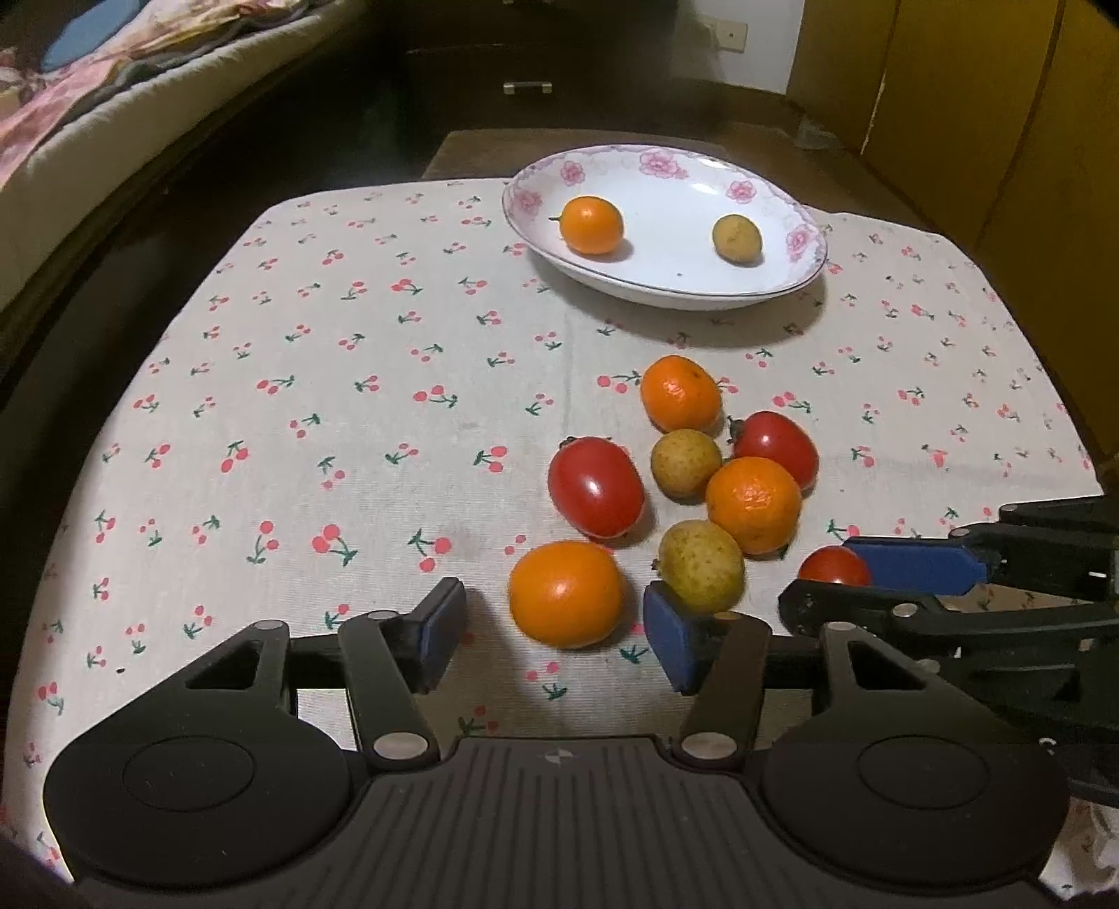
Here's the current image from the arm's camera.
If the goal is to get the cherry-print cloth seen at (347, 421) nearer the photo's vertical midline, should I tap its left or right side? Left
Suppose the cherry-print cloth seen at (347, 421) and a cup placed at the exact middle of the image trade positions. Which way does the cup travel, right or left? Left
